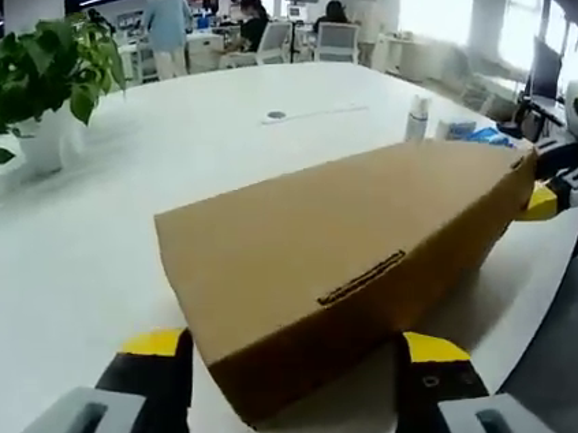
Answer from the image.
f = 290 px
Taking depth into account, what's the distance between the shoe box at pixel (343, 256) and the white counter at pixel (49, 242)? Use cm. 38.8 cm
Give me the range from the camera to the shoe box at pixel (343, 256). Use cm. 10.8 cm
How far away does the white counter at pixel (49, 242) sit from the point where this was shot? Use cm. 28.7 cm
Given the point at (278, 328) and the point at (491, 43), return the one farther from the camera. the point at (491, 43)
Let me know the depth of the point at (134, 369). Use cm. 7.5 cm
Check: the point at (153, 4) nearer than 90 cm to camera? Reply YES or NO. NO
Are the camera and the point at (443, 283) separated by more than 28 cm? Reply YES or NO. NO
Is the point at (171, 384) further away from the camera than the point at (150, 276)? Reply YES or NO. NO
